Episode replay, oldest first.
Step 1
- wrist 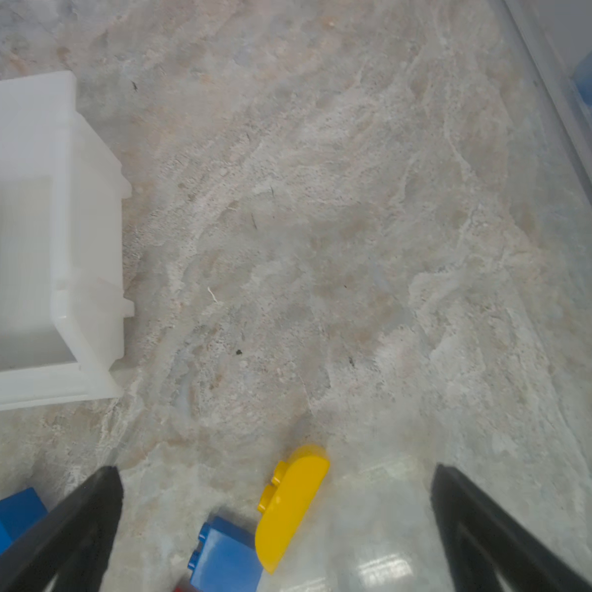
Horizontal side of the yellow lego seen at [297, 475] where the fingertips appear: left
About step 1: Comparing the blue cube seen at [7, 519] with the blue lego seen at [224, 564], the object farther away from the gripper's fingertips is the blue cube.
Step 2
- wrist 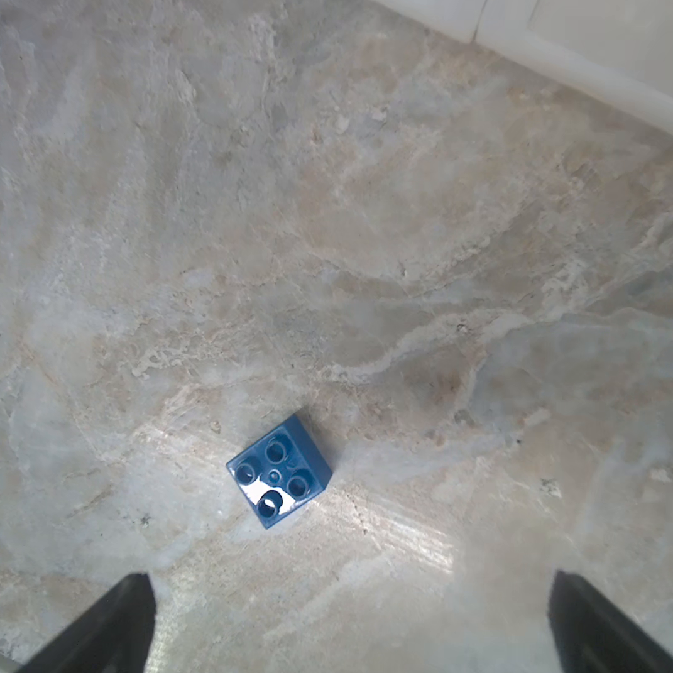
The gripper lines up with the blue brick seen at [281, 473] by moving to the left.
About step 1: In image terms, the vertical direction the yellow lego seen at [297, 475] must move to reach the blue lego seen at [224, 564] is down.
